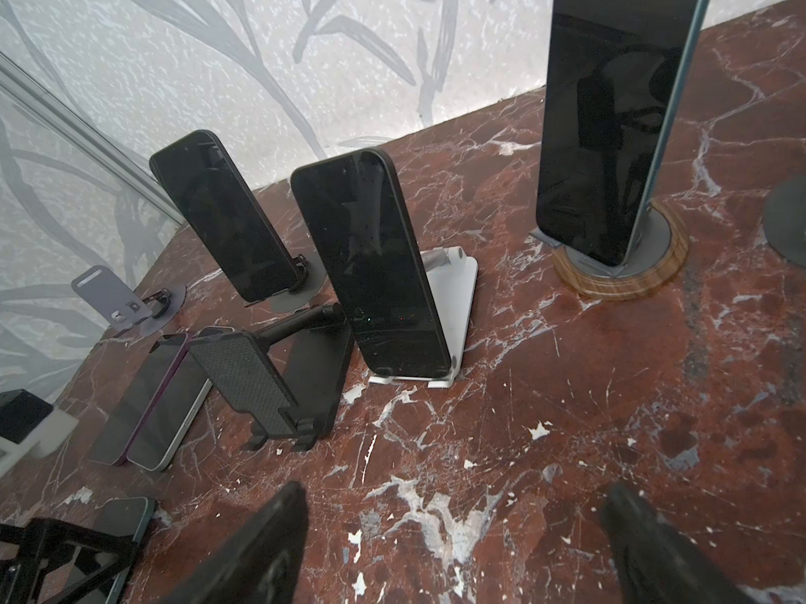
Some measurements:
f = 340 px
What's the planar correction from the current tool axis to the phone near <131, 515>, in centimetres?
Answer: 28.3 centimetres to the left / 20.7 centimetres down
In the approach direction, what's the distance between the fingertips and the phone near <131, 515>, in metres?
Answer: 0.133 metres
